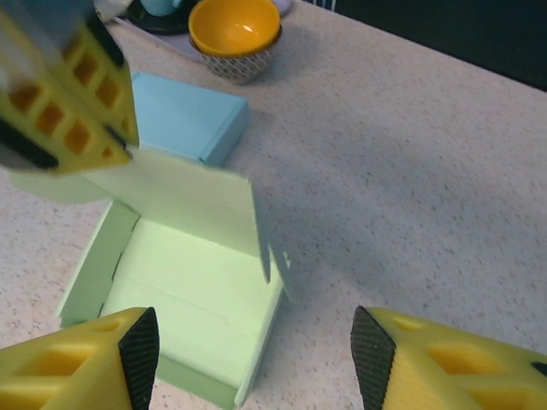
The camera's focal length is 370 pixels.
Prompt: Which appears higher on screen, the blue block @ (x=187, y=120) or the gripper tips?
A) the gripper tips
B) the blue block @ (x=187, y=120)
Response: B) the blue block @ (x=187, y=120)

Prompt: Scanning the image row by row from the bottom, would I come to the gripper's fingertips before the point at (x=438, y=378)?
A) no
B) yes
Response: A) no

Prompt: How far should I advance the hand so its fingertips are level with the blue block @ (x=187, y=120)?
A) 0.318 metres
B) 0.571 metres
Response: A) 0.318 metres

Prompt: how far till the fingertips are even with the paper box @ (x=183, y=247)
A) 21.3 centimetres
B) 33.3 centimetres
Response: A) 21.3 centimetres

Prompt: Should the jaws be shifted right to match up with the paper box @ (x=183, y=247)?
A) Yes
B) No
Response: B) No

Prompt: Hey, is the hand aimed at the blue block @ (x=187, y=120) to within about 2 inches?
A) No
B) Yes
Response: A) No

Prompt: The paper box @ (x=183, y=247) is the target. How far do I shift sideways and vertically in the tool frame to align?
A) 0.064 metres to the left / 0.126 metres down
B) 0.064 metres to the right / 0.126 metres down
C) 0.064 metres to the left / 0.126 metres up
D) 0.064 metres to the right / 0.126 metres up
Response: A) 0.064 metres to the left / 0.126 metres down

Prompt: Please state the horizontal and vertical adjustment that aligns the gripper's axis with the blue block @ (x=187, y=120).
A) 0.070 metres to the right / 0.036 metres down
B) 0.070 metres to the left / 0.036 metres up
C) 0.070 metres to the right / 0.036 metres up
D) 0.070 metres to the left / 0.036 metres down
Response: D) 0.070 metres to the left / 0.036 metres down

